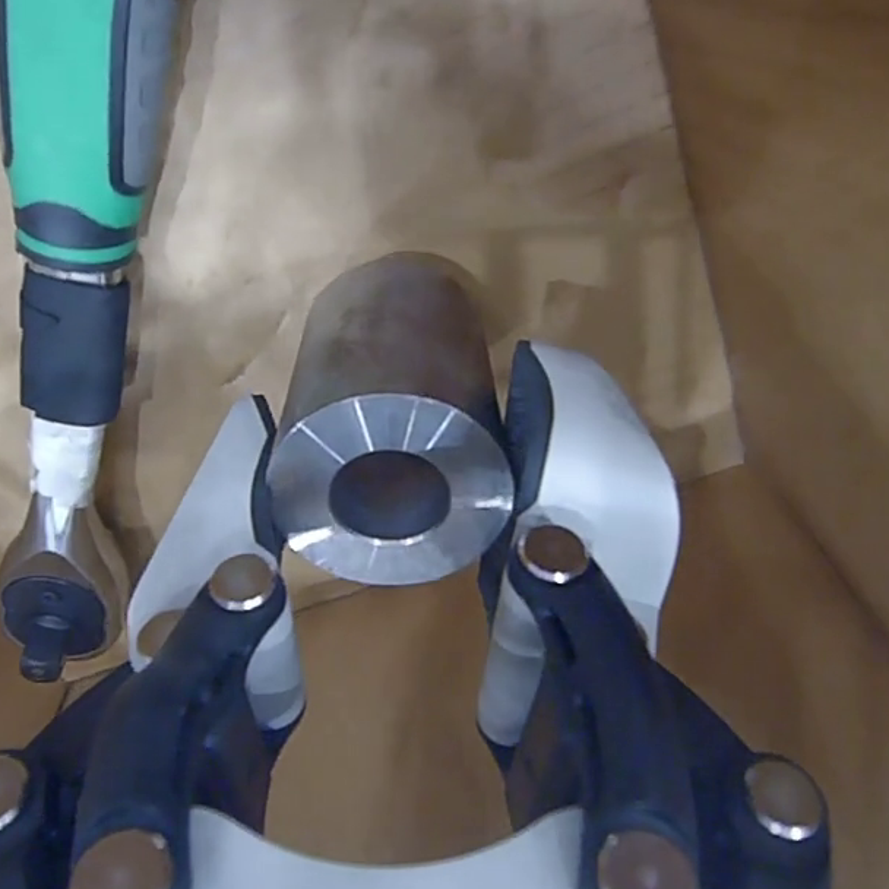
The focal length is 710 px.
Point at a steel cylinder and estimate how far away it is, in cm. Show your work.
Position in the image: (391, 474)
Edge pixels: (274, 444), (496, 402)
Span in pixels = sqrt((496 - 274)^2 + (444 - 402)^2) = 226 px
Physical span ≈ 3.5 cm
Distance = focal length * physical span / span in pixels = 710 * 3.5 / 226 = 11.0 cm
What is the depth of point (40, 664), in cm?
17.9
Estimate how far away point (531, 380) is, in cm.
11.6
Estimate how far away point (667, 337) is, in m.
0.167
